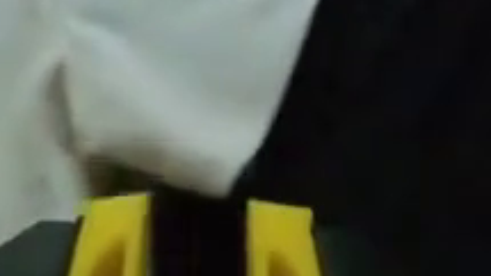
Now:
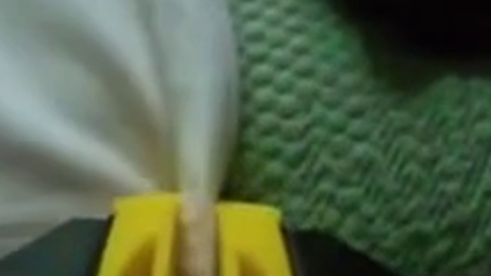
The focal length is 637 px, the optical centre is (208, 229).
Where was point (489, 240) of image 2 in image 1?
out of view
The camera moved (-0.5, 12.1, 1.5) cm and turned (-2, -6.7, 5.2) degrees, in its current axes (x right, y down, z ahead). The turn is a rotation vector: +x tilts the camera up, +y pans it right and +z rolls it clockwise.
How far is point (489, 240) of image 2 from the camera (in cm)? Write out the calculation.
Same point in image 1: out of view, so can't triangulate
Depth by eye ≈ 18.0 cm
